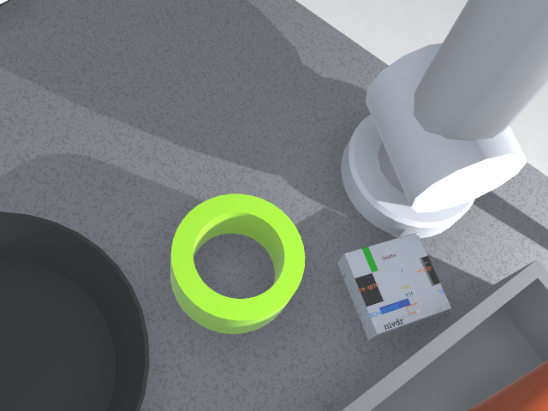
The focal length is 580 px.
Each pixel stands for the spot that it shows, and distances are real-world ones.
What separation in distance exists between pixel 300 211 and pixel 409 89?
0.157 meters

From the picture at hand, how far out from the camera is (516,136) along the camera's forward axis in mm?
1727

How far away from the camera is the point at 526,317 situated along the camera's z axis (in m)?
0.528

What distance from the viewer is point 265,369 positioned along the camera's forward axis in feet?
1.621

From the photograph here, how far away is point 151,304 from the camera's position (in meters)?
0.501

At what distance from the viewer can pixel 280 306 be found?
46.9 centimetres

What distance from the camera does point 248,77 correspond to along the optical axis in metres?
0.619

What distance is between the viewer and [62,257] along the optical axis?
484 mm

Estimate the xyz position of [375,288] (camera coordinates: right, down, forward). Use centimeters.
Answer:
(9.0, 7.4, 51.4)

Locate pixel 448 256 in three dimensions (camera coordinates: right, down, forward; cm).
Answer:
(17.3, 5.1, 57.0)

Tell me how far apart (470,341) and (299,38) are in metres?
0.370

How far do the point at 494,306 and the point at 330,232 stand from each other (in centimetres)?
16.5

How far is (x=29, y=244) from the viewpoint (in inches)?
18.99

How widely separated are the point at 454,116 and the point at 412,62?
0.245 feet

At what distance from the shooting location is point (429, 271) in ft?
1.740

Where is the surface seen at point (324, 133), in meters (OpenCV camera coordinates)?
(0.053, -0.076, 0.606)
